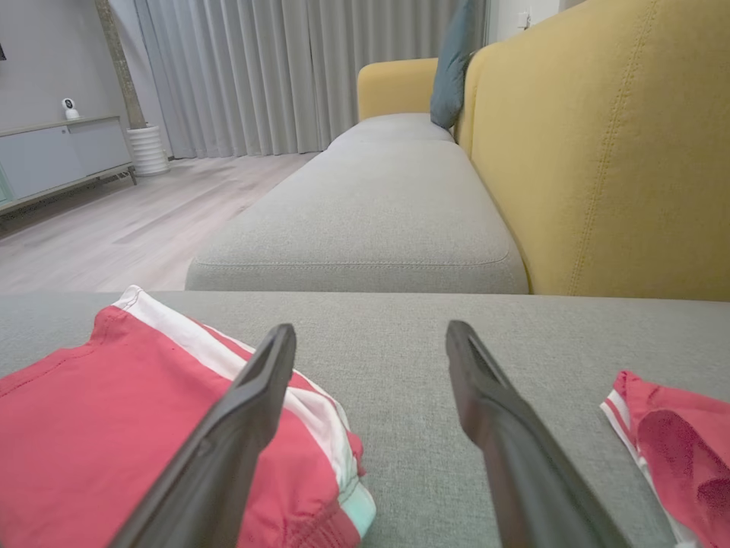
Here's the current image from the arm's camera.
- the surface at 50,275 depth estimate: 145 cm.
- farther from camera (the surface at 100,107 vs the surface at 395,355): The surface at 100,107.
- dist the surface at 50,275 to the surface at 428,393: 176 cm.
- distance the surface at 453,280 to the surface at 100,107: 353 cm.
